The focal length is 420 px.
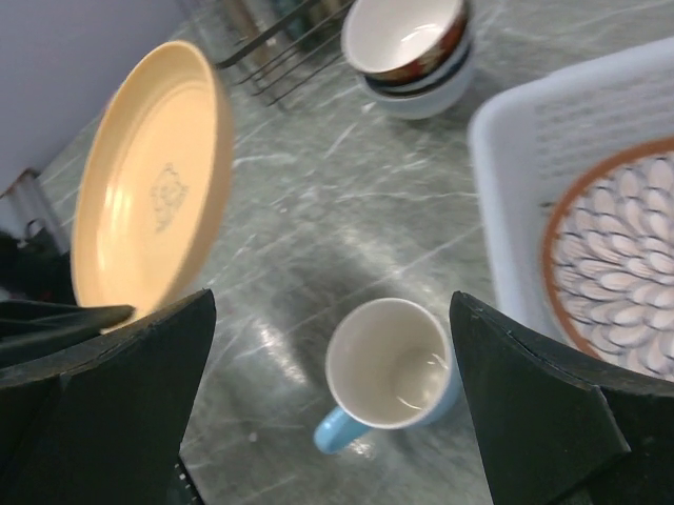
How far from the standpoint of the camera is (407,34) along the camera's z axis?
40.3 centimetres

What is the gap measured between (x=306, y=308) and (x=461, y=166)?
213 millimetres

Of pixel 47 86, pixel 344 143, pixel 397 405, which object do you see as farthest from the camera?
pixel 47 86

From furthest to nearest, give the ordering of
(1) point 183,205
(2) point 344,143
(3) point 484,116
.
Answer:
(2) point 344,143 → (3) point 484,116 → (1) point 183,205

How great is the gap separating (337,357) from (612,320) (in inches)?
7.82

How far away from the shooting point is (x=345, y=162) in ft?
1.568

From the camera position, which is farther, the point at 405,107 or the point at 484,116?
the point at 405,107

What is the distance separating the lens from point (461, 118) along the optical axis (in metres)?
0.439

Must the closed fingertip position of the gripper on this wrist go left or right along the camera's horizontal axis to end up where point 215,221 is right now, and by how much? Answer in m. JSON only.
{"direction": "left", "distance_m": 0.065}

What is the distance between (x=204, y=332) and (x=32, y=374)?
66 mm

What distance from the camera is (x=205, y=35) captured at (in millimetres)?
717

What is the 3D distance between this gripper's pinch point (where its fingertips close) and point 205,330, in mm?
44

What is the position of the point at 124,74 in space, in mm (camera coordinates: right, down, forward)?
(-420, -337, 781)

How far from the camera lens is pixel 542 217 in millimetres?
360

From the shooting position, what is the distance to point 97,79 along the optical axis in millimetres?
757

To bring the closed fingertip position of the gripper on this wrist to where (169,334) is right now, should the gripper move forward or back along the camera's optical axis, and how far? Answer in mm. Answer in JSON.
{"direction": "back", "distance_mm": 37}

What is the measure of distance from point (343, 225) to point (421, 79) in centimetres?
16.3

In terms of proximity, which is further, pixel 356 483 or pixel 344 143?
pixel 344 143

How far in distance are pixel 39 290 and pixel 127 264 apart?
1.279 ft

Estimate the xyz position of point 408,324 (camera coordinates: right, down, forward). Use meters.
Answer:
(0.046, 0.054, 0.300)

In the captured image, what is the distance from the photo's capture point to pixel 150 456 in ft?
0.332

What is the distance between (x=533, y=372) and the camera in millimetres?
83

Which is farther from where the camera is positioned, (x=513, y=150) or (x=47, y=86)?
(x=47, y=86)

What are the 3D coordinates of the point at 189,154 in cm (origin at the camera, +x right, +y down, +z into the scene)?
(-10.5, -6.5, 27.7)

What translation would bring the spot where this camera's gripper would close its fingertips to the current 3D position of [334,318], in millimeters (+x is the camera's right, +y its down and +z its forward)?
(-5, 48, 256)

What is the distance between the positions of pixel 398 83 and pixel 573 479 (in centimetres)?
36.1

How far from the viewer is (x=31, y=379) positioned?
0.070 metres
